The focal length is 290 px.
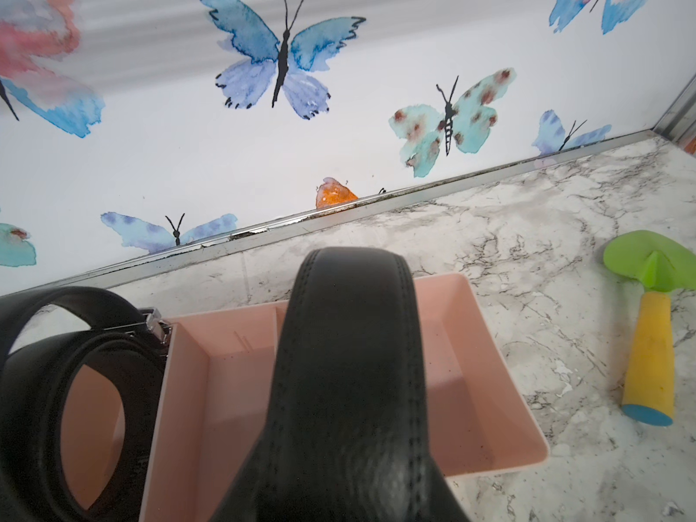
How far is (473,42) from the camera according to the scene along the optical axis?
313 millimetres

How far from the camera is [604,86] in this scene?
40.8 centimetres

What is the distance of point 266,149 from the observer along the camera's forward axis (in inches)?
12.38

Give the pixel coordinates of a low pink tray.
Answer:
(490, 362)

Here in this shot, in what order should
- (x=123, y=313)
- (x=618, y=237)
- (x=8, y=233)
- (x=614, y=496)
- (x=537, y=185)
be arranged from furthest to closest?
(x=537, y=185) > (x=618, y=237) > (x=8, y=233) > (x=614, y=496) > (x=123, y=313)

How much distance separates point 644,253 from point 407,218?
232 mm

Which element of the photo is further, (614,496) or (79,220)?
(79,220)

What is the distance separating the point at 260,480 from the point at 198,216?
0.341 metres

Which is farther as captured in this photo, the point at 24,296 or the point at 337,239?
the point at 337,239

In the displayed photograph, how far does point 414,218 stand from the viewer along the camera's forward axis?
1.196 feet

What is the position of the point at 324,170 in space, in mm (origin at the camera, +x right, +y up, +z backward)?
(-30, 102, -356)

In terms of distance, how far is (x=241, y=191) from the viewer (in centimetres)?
33.6

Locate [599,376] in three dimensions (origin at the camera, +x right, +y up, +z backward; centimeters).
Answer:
(20.8, -9.0, -25.7)

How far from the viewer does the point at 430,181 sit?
16.53 inches

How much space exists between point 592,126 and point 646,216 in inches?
6.19

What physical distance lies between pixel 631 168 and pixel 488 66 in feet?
0.838

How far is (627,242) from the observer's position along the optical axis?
33.2cm

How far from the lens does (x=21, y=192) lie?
25.8cm
